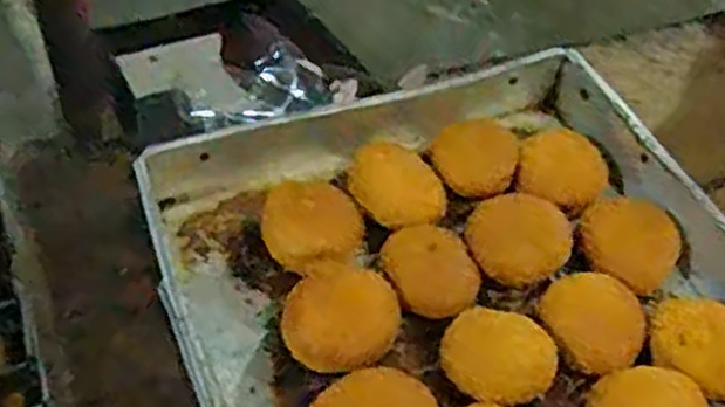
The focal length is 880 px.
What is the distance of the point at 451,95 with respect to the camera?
0.747 meters

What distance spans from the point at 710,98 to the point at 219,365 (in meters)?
0.695

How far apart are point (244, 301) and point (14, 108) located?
144.3 cm

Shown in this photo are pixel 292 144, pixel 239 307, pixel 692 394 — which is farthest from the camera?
pixel 292 144

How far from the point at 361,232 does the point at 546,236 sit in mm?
143

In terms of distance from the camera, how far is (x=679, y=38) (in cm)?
114.3

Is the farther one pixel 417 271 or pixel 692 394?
pixel 417 271

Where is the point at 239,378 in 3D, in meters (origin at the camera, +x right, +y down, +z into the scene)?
(-0.085, 0.121, 0.604)

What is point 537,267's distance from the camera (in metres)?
0.669

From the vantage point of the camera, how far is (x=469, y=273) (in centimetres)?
65.7

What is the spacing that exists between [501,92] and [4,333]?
0.780m

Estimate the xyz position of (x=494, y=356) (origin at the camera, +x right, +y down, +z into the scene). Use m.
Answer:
(0.090, 0.104, 0.591)

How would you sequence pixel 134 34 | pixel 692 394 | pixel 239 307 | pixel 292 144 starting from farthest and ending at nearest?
pixel 134 34 > pixel 292 144 > pixel 239 307 > pixel 692 394

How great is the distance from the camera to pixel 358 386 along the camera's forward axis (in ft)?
1.865

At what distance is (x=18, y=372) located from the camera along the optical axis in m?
1.229

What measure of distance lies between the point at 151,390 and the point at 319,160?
24.5 cm

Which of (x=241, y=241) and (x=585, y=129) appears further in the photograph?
(x=585, y=129)

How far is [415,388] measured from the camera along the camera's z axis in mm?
565

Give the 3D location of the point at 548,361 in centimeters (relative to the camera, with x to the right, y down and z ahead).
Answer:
(12.7, 10.8, 58.9)

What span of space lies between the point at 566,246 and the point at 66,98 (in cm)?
155.2

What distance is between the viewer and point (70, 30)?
1.879m

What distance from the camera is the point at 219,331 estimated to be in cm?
63.6

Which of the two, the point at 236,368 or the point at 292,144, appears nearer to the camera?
the point at 236,368
